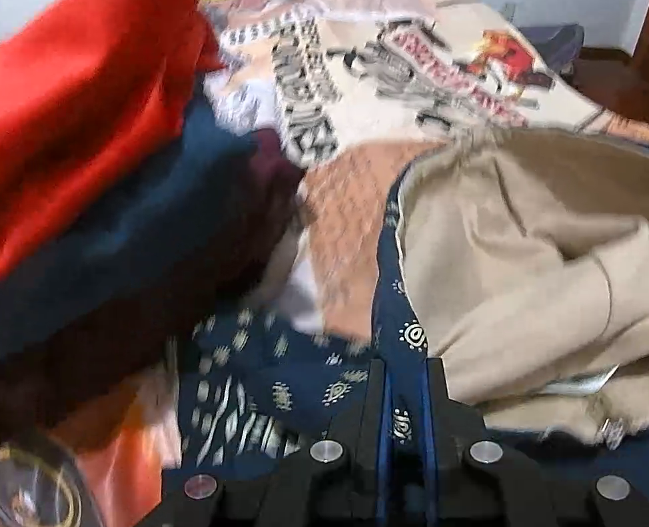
How much distance separates the camera from the surface at (147, 304) in cm? Digits only.

20.7

Depth ordering question: the surface at (287, 58) in front of the surface at (131, 136) relative to the camera?

No

The surface at (110, 194) is how far from the camera in cm? Digits only.

14.6

distance from camera to the surface at (254, 292) in cm? Digits only.

28.4

